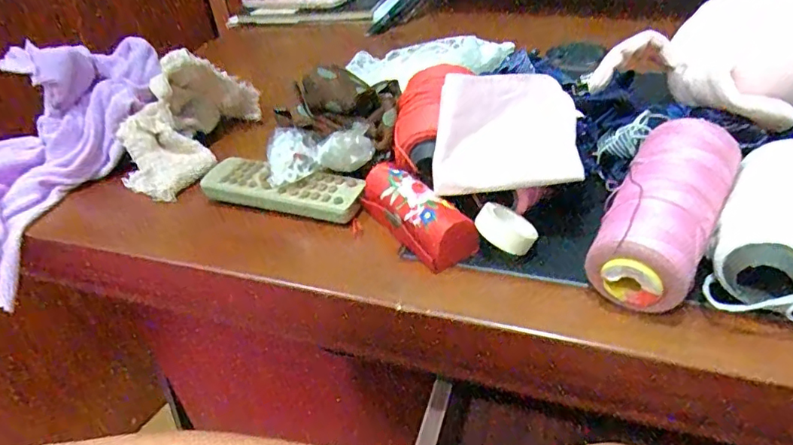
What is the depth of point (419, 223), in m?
0.325
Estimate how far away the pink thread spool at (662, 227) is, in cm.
28.5
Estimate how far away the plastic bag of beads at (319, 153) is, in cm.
37.9
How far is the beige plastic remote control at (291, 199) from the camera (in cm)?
38.6
